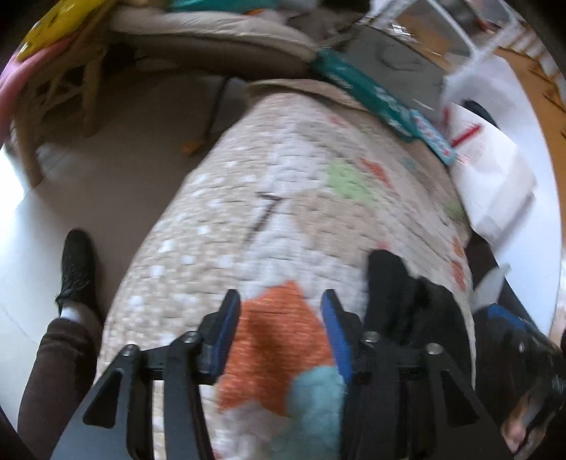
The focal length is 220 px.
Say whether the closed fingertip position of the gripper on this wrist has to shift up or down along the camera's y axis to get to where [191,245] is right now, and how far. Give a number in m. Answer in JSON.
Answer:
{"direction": "up", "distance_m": 0.028}

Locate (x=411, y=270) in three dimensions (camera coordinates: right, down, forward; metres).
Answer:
(0.187, 0.049, 0.269)

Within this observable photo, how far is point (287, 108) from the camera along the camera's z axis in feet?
1.045

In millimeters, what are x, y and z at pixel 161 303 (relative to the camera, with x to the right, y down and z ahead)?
(-82, 46, 128)

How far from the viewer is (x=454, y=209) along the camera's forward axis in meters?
0.565

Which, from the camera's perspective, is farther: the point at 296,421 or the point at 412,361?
the point at 296,421

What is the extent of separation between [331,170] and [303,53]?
12.66 inches

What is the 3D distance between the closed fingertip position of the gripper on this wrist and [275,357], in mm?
44

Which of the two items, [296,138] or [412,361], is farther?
[296,138]

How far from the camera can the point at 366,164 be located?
333mm

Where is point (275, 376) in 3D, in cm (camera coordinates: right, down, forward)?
(-0.3, 8.9, 11.8)

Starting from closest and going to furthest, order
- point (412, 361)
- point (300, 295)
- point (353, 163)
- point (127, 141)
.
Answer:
point (412, 361) < point (300, 295) < point (353, 163) < point (127, 141)

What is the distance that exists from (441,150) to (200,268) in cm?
75.7

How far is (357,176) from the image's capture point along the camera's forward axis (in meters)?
0.293

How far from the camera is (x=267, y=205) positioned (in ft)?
0.629

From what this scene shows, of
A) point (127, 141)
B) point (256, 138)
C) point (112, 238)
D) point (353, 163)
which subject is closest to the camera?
point (256, 138)

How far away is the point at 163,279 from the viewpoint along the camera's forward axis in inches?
5.50

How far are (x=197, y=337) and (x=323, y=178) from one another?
0.215 m

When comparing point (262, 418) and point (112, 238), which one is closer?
point (262, 418)

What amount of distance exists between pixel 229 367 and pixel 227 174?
175 mm

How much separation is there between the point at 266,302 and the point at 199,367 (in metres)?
0.083

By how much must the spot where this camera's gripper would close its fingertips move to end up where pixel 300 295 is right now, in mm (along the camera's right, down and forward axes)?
(15, 8, 26)

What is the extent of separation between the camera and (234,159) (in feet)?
0.746

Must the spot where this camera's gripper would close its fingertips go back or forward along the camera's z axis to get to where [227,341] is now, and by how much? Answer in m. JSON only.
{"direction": "back", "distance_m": 0.044}

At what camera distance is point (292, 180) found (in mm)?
219

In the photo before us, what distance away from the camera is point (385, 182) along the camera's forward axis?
1.141ft

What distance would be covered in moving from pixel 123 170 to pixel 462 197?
1.034 m
